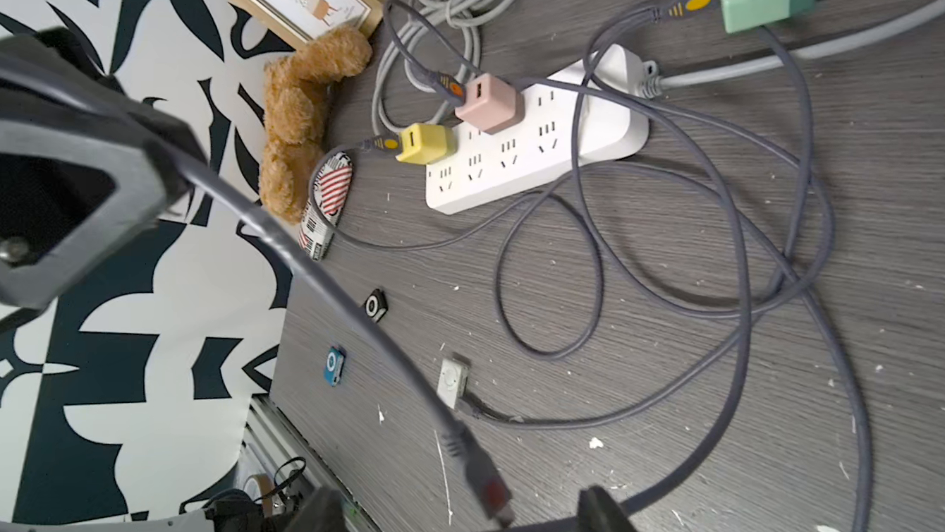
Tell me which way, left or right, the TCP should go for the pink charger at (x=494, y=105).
right

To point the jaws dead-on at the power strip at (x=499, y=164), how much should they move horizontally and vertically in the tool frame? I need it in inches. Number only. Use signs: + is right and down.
[1.0, 1.8]

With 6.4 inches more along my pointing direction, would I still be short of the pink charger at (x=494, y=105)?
Yep

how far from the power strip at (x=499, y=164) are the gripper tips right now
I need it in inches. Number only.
13.5

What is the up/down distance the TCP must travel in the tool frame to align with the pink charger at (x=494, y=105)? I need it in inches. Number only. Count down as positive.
-0.3

